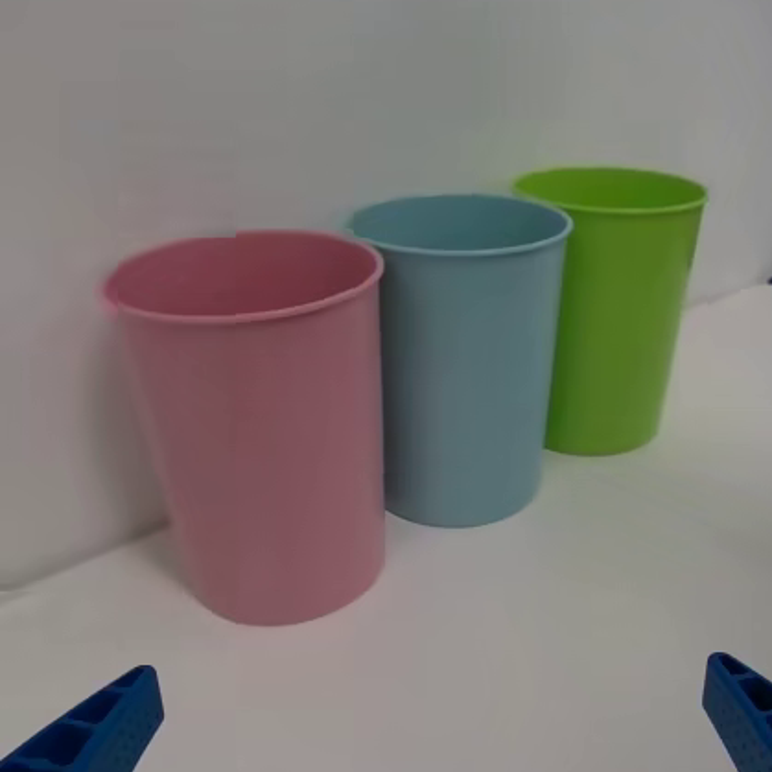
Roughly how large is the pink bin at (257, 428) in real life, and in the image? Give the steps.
Real size ~ 26.7 cm
Opposite edges: (242, 233), (245, 623)
Size in the image = sqrt((245 - 242)**2 + (623 - 233)**2) = 390 px
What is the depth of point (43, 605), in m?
0.511
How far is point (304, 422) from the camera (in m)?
0.416
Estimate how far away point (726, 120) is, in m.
0.804
